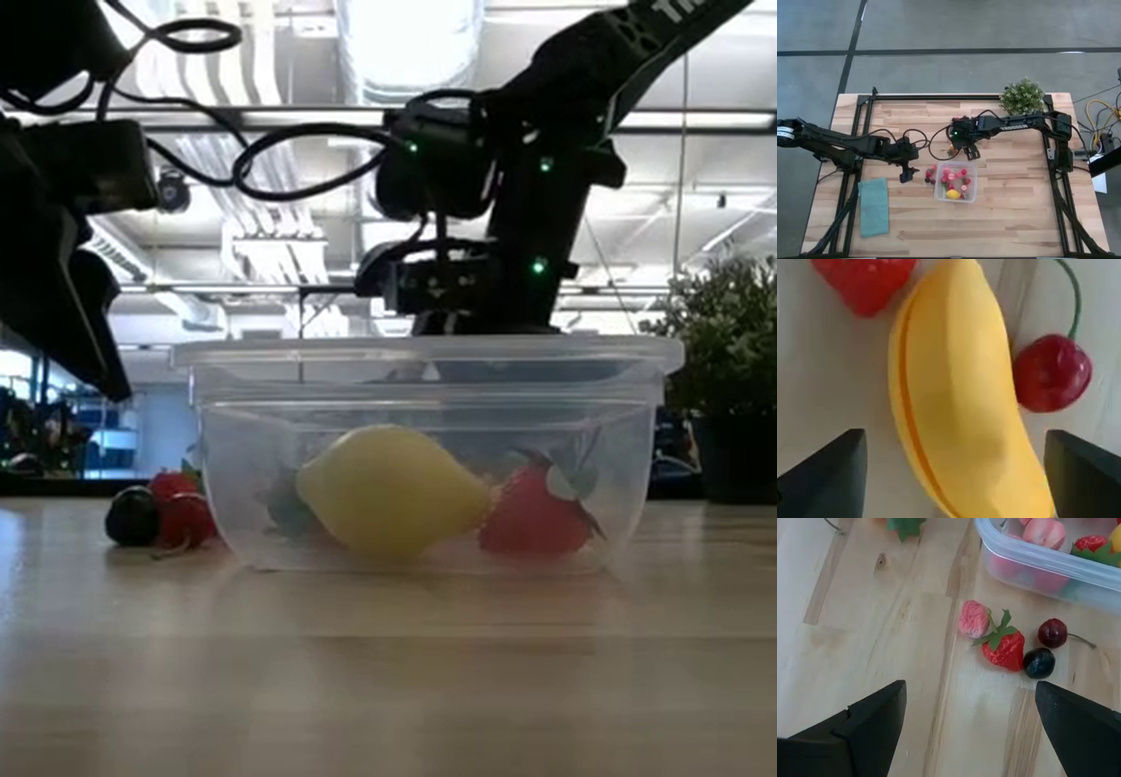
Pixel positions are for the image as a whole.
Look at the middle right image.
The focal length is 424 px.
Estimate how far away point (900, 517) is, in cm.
14.4
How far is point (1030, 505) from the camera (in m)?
0.11
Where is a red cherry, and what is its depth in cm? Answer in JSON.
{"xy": [1052, 371], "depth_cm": 13.2}
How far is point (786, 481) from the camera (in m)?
0.07
